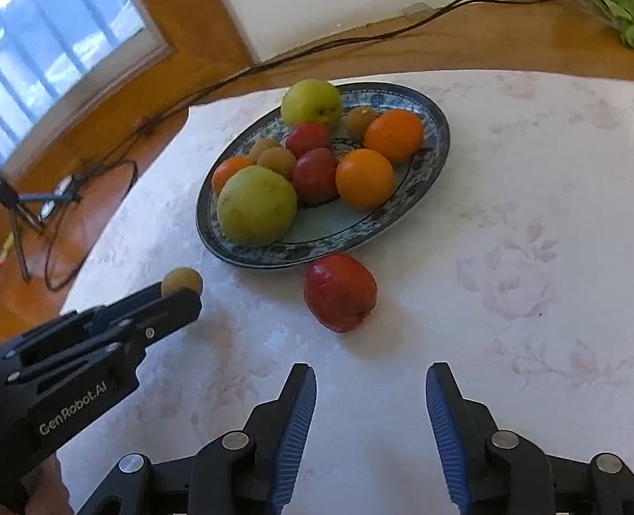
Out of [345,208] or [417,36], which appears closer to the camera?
[345,208]

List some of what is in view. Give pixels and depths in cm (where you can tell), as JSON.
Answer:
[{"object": "tan fruit", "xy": [181, 281], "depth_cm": 19.1}, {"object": "tripod", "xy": [7, 196]}, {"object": "red apple", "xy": [341, 292], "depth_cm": 15.0}]

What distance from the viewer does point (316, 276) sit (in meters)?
0.158

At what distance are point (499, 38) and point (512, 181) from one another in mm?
239

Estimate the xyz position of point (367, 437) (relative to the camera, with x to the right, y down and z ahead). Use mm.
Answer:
(19, 75, 135)

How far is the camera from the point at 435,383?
101 mm

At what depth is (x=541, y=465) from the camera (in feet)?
0.186

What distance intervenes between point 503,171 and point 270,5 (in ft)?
1.333

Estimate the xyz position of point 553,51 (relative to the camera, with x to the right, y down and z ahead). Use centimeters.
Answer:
(22.2, -21.4, 25.4)

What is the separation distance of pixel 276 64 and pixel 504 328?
1.436 feet

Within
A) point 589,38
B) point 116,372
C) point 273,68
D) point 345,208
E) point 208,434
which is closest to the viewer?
point 116,372

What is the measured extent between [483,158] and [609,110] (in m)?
0.117

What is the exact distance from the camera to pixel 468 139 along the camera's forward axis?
0.210 m

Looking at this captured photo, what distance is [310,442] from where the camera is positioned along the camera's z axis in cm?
14.3

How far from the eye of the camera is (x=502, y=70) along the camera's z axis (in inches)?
10.15

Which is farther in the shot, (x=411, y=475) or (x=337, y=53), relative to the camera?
(x=337, y=53)

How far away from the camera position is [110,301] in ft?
0.860

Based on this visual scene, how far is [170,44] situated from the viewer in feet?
1.373
